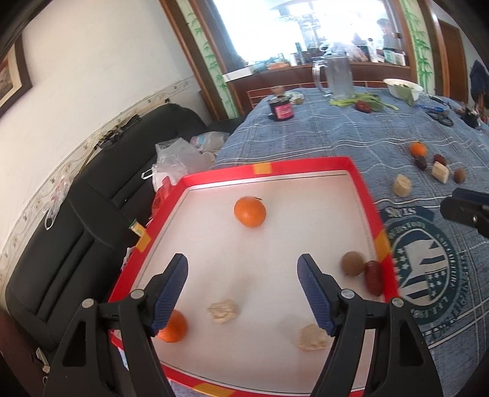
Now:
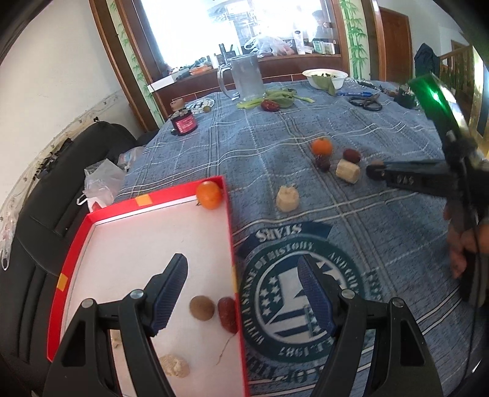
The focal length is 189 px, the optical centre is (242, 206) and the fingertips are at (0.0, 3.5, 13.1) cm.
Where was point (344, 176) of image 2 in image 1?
[438, 176]
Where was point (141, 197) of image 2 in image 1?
[258, 165]
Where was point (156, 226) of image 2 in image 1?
[279, 195]
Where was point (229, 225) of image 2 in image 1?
[367, 199]
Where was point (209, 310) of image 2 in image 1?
[358, 270]
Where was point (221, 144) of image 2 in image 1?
[327, 133]
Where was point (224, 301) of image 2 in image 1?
[370, 264]
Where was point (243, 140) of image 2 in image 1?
[350, 132]
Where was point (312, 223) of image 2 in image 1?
[422, 208]
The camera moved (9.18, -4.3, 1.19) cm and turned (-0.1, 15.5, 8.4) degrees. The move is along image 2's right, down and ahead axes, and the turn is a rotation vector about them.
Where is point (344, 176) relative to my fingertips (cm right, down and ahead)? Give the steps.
Same point in image 1: (438, 176)
Lens distortion: too large to triangulate
Estimated depth ≈ 20.7 cm
Right of the camera ≈ 12.5 cm
Down from the camera ≈ -3.7 cm
Offset = (right, down, depth) − fingertips = (12.5, -3.7, 20.7) − (0.0, 3.5, 13.1) = (12.5, -7.2, 7.6) cm
Would the fingertips close on that exact spot? no
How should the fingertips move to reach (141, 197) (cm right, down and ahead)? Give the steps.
Same point in image 1: (258, 165)
Lens distortion: too large to triangulate
Estimated depth ≈ 24.0 cm
Right of the camera ≈ -14.4 cm
Down from the camera ≈ -1.4 cm
Offset = (right, down, depth) − fingertips = (-14.4, -1.4, 24.0) − (0.0, 3.5, 13.1) = (-14.4, -4.9, 10.9) cm
Would the fingertips close on that exact spot? no
